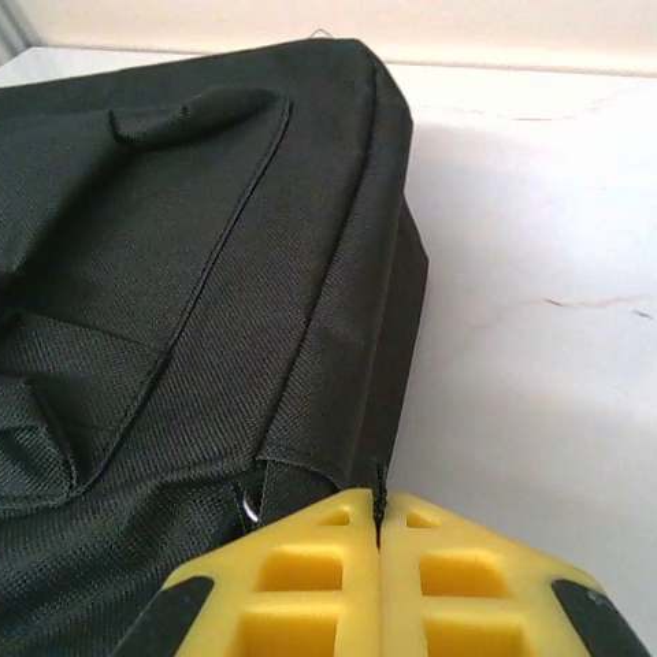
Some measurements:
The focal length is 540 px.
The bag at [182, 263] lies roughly 108 mm from the fingertips.
